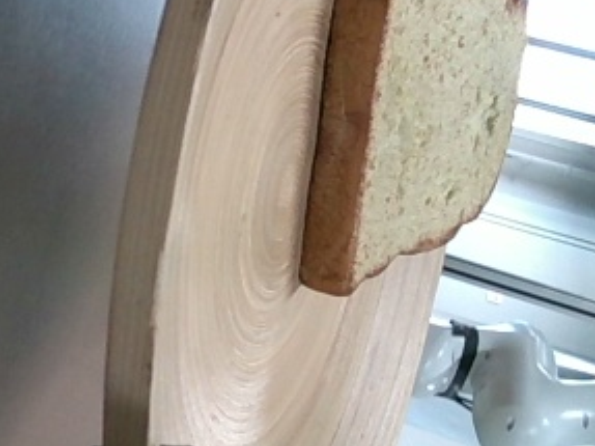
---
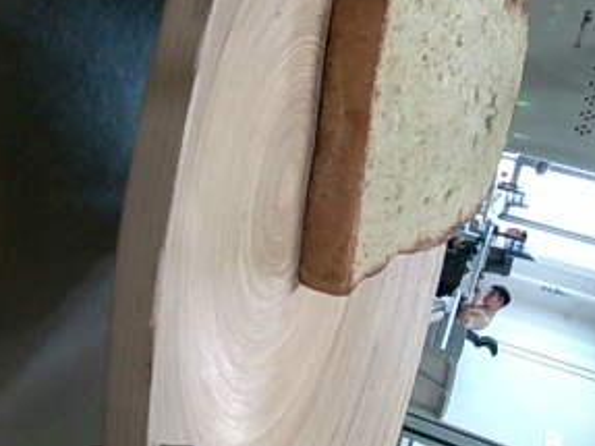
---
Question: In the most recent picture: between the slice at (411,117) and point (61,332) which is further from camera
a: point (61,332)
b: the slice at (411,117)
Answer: b: the slice at (411,117)

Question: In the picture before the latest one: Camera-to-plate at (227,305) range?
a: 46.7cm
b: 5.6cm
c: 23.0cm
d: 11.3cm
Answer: c: 23.0cm

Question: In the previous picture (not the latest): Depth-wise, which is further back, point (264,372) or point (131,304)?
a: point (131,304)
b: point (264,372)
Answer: b: point (264,372)

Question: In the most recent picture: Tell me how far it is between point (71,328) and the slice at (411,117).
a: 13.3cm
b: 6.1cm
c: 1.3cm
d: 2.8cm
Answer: a: 13.3cm

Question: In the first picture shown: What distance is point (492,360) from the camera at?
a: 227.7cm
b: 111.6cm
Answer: b: 111.6cm

